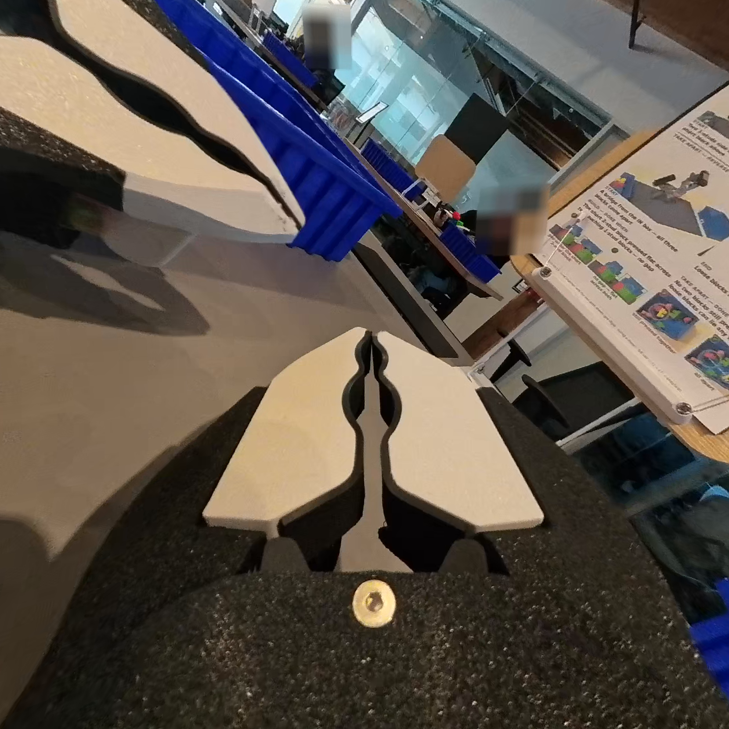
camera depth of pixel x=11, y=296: 15 centimeters
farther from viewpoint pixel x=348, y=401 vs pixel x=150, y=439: pixel x=150, y=439
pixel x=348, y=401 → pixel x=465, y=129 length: 218 centimeters
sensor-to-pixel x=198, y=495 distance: 7 centimeters
